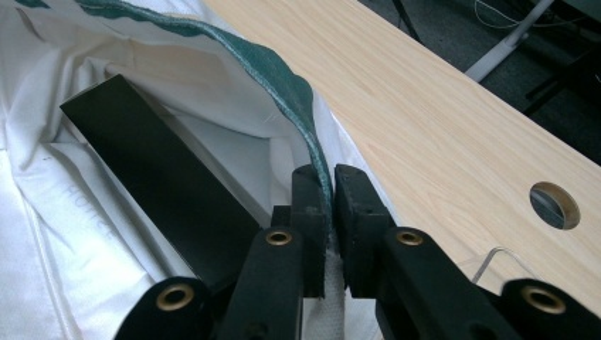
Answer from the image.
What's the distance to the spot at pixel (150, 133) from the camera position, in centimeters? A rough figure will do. I'd say 22 centimeters.
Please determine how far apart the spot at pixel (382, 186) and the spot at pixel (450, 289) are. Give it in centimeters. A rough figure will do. approx 23 centimeters
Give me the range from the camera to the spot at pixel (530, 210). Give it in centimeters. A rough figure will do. Roughly 29 centimeters.
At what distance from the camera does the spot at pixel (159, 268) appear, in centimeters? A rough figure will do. Its depth is about 22 centimeters.
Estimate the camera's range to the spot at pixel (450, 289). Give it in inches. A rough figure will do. Somewhere near 2 inches.
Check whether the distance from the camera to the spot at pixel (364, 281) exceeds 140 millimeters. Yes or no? No.
